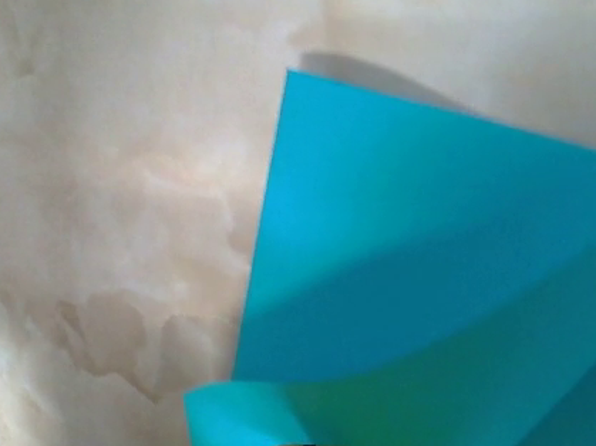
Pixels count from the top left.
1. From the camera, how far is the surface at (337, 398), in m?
It's about 0.106 meters away.
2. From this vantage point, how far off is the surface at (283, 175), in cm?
Close to 10.8 centimeters.
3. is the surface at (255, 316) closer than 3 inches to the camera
No.
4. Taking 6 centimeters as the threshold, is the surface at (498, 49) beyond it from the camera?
Yes.
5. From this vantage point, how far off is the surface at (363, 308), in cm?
Depth: 10.1 centimeters.
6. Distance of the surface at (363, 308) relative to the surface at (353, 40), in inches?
Somewhere around 1.8 inches.
